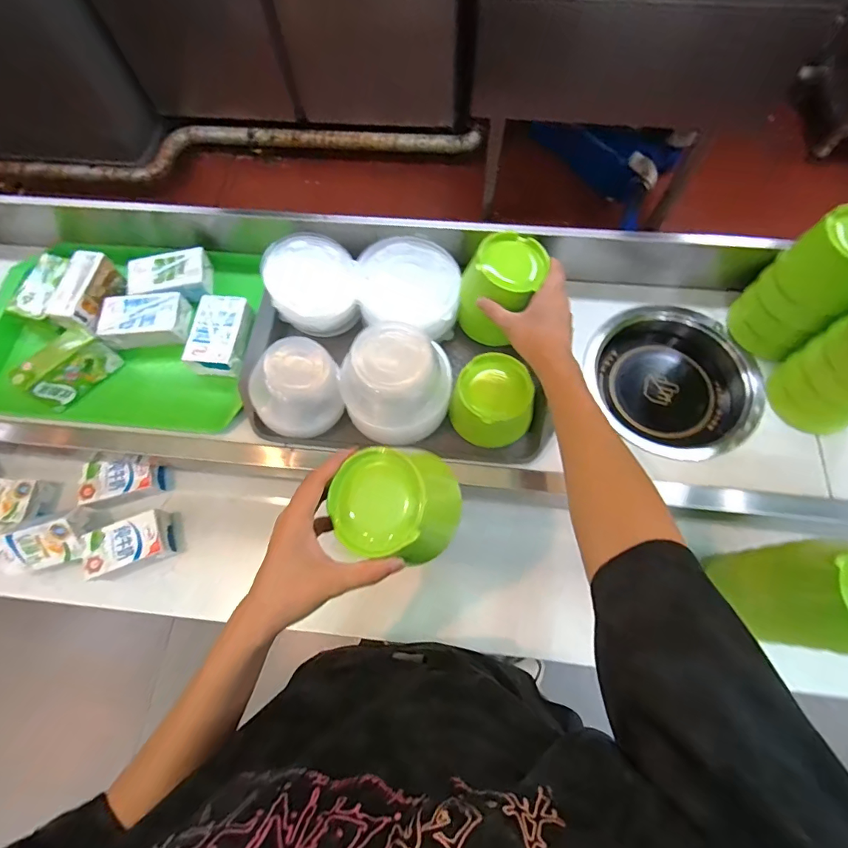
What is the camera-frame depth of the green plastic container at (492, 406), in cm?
56.8
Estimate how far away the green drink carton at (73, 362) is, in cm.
60.5
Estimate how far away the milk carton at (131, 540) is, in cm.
64.9
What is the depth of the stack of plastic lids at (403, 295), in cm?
63.2
